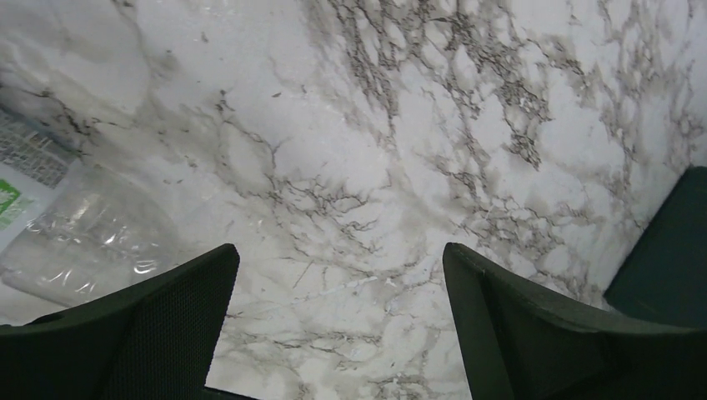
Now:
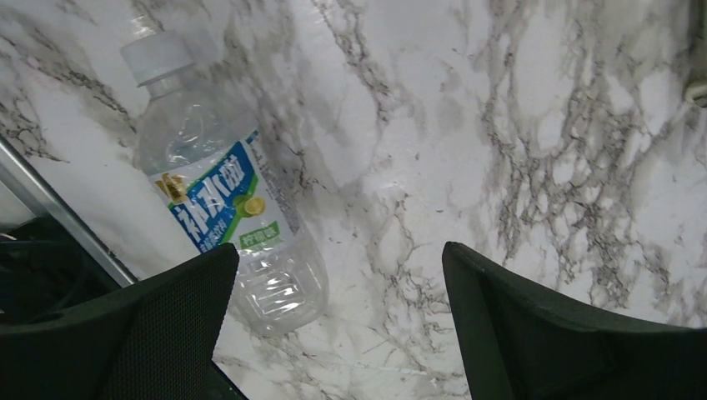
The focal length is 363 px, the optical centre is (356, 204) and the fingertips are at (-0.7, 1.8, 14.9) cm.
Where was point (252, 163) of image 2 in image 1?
out of view
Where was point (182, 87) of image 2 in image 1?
out of view
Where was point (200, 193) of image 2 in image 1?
out of view
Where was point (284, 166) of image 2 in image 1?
[39, 117]
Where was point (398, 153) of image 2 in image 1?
[177, 44]
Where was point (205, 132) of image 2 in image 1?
out of view
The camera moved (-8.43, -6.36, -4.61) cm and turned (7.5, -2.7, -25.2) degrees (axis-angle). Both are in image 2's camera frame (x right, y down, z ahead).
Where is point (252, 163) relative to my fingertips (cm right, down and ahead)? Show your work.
Same point in image 1: out of view, so can't triangulate
Estimated depth ≈ 19.7 cm
Right of the camera = (x − centre x) × depth ÷ focal length = (252 − 356) × 19.7 ÷ 363 = -5.6 cm
Down from the camera = (y − centre y) × depth ÷ focal length = (163 − 204) × 19.7 ÷ 363 = -2.2 cm
From the fingertips = (right, down, depth) − fingertips = (-5.6, -2.2, 19.7) − (-0.7, 1.8, 14.9) = (-4.9, -4.0, 4.8) cm
Would the fingertips close on that exact spot? no
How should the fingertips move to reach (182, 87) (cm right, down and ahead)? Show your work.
Same point in image 1: out of view, so can't triangulate
Estimated depth ≈ 18.7 cm
Right of the camera ≈ -9.1 cm
Down from the camera ≈ -6.1 cm
From the fingertips = (right, down, depth) − fingertips = (-9.1, -6.1, 18.7) − (-0.7, 1.8, 14.9) = (-8.4, -7.9, 3.8) cm
Would the fingertips close on that exact spot? no
